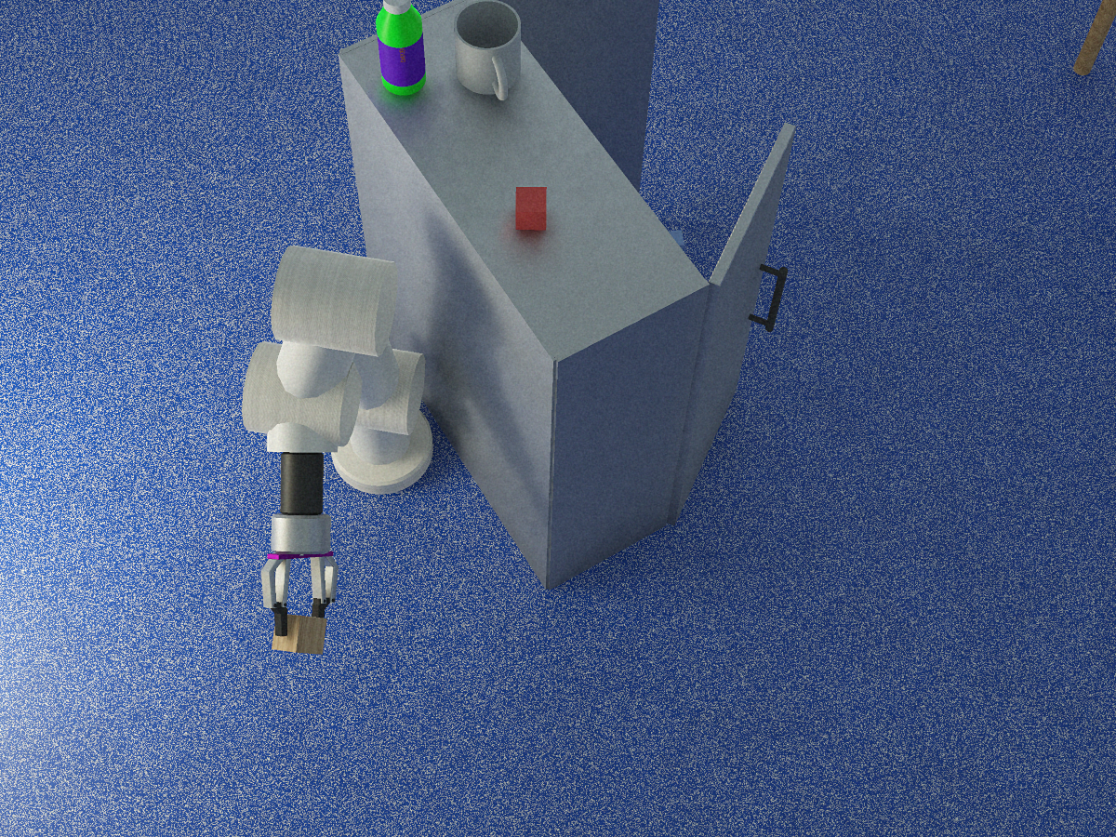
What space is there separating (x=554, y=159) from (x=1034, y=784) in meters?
1.03

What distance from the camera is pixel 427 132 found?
187.7cm

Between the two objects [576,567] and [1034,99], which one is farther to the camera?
[1034,99]

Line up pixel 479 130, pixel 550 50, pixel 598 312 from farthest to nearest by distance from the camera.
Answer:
pixel 550 50
pixel 479 130
pixel 598 312

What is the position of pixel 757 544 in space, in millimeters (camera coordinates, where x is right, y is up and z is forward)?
(278, -175, 2312)

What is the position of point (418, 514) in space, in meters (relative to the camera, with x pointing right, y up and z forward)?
(-0.196, -0.135, 2.323)

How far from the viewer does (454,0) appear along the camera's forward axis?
197.2cm

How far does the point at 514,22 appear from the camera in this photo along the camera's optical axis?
1878 mm

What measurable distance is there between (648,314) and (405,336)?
62.6 cm

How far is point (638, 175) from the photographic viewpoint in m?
2.45

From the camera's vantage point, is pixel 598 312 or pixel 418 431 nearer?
pixel 598 312

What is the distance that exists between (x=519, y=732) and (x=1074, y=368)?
3.250ft

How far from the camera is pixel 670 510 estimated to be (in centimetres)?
228.3

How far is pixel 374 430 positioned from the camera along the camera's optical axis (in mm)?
2231

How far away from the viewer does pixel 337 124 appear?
2.65 metres

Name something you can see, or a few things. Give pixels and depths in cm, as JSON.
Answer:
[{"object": "cube", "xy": [302, 635], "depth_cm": 198.2}, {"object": "block", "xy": [531, 208], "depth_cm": 178.9}]

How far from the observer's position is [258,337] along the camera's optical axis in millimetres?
2458

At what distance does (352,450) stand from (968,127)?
1.13 meters
